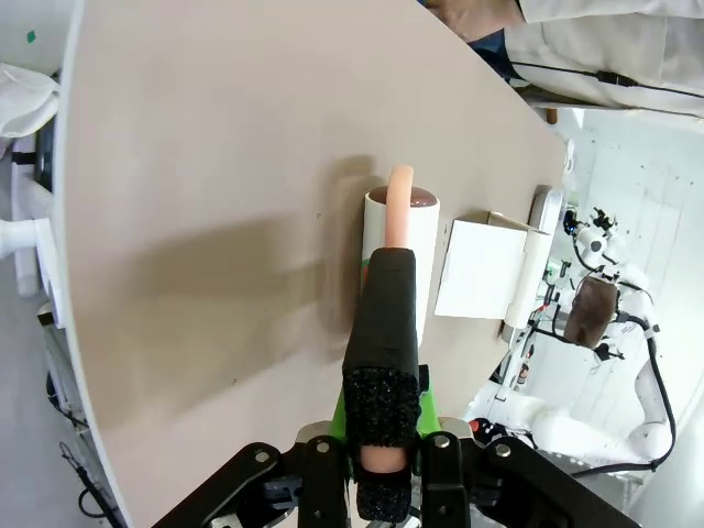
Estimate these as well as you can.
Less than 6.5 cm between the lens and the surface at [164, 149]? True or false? false
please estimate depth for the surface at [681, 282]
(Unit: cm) ~274.1 cm
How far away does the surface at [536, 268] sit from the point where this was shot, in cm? ~38.8 cm
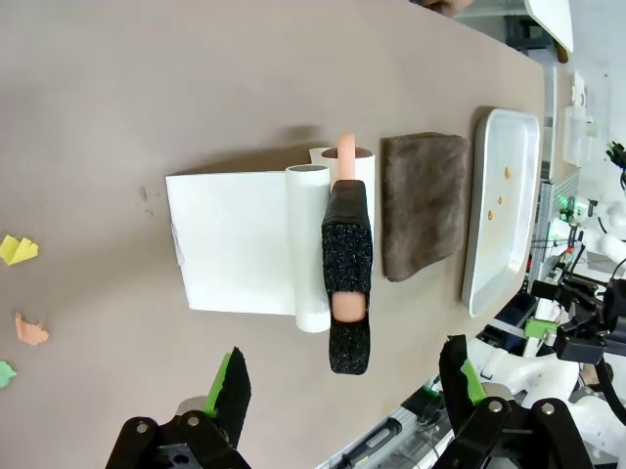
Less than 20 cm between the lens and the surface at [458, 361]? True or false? true
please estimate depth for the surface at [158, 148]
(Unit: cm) ~21.7 cm
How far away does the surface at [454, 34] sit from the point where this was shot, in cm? ~39.8 cm
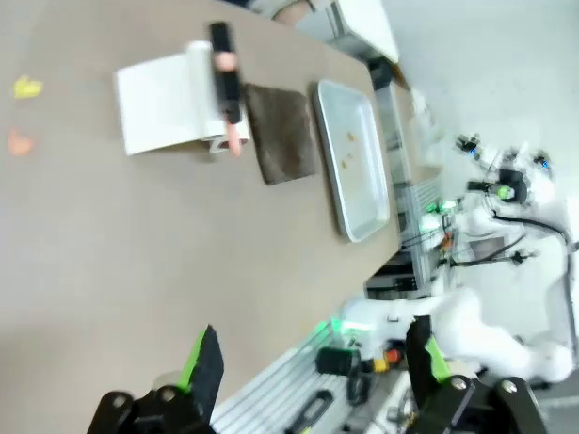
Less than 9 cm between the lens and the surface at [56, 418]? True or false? false
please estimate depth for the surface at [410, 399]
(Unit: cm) ~116.8 cm
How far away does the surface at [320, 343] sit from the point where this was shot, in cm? ~87.6 cm
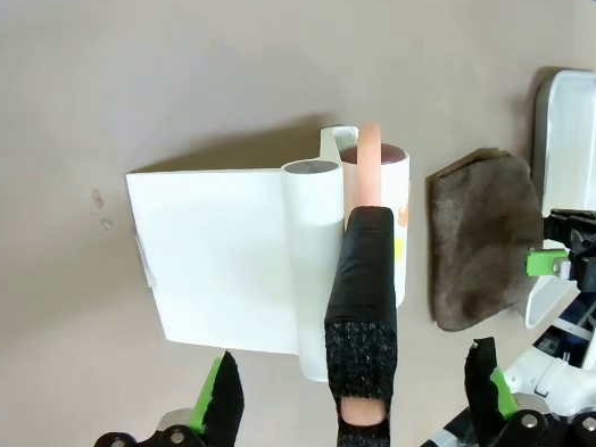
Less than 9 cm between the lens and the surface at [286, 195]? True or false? false
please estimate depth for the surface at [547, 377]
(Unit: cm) ~72.2 cm
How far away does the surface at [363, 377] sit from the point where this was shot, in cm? ~10.4 cm
